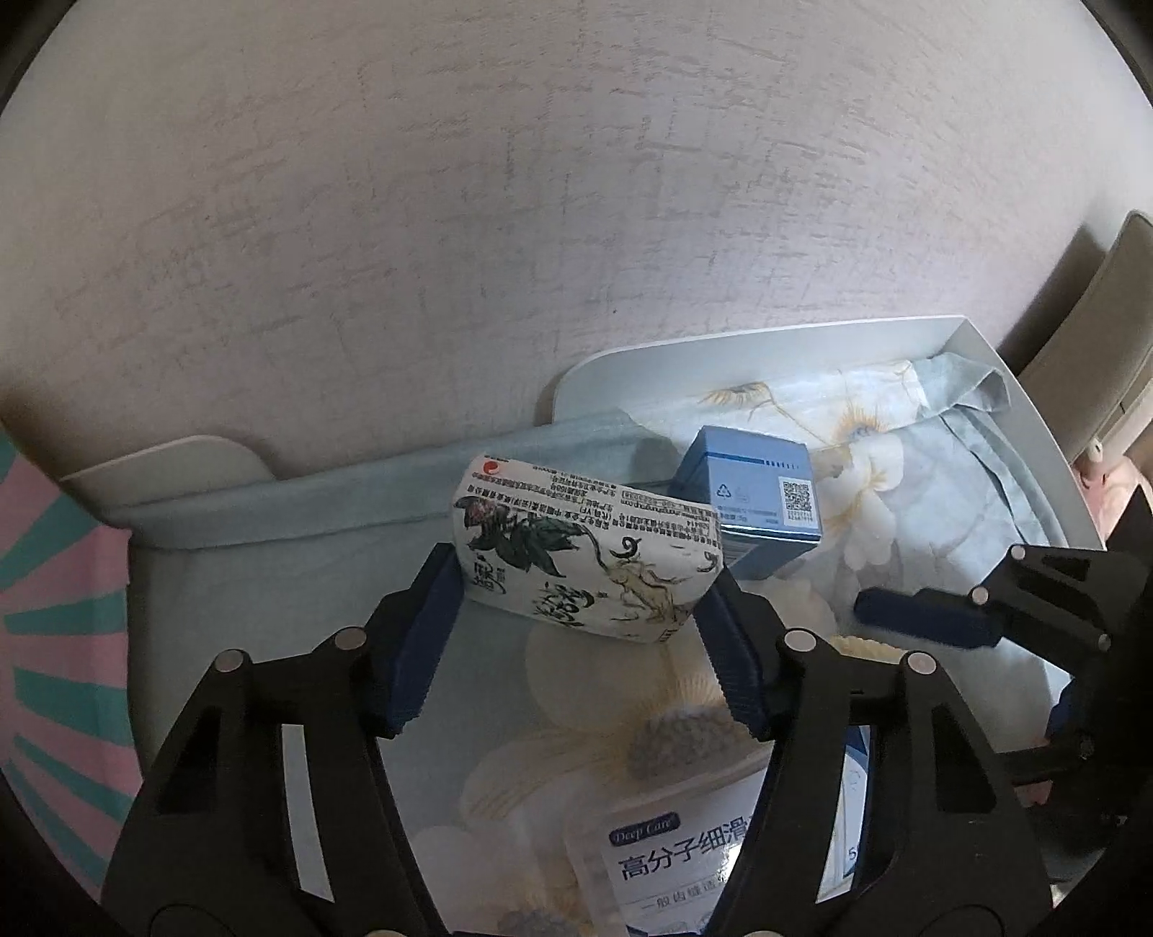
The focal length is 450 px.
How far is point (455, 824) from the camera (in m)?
0.09
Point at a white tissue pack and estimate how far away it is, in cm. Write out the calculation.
Position in the image: (584, 556)
Edges: (451, 523), (713, 584)
Span in pixels = sqrt((713 - 451)^2 + (584 - 523)^2) = 269 px
Actual span: about 6.1 cm
Distance from the camera = focal length * actual span / span in pixels = 450 * 6.1 / 269 = 10.2 cm
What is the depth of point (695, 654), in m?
0.13
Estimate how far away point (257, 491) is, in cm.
12.9
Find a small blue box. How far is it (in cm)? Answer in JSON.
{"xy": [757, 498], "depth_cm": 12.5}
